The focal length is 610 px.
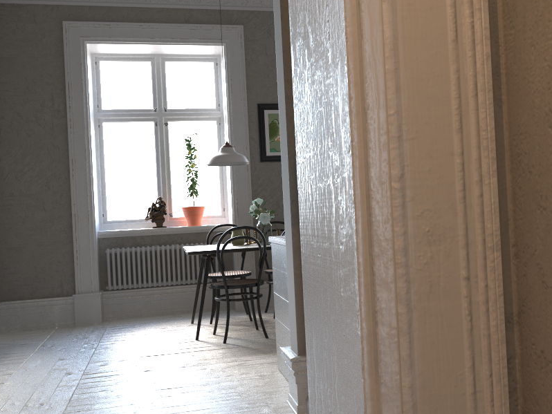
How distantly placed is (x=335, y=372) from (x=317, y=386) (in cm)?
14

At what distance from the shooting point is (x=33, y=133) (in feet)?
19.9

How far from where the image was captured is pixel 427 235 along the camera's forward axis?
2.82 feet

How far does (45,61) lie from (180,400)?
4.04 meters

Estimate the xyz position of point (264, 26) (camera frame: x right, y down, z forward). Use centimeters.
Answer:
(-12, -191, 650)

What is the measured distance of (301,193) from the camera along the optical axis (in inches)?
47.3

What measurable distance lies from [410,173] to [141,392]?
3.14 meters

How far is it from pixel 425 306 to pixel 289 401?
2.52 meters

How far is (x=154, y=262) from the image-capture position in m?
6.37

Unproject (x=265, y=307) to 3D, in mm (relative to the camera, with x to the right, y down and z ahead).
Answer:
(-109, 1056, 6425)

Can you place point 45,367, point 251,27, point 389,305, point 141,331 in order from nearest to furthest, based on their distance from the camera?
1. point 389,305
2. point 45,367
3. point 141,331
4. point 251,27

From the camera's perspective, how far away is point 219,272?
19.9 feet

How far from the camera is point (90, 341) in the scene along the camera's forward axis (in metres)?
5.25

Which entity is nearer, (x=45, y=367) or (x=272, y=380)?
(x=272, y=380)

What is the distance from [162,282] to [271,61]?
2585mm

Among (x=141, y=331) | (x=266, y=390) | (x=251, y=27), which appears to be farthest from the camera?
(x=251, y=27)

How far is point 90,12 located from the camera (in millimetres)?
6186

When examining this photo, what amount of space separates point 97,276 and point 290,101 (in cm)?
379

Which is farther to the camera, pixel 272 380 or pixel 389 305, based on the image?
pixel 272 380

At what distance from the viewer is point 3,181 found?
6019 mm

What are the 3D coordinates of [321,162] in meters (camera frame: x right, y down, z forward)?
(0.08, -0.08, 1.04)

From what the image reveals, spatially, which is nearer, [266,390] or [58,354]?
[266,390]

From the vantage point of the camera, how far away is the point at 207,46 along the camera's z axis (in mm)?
6426
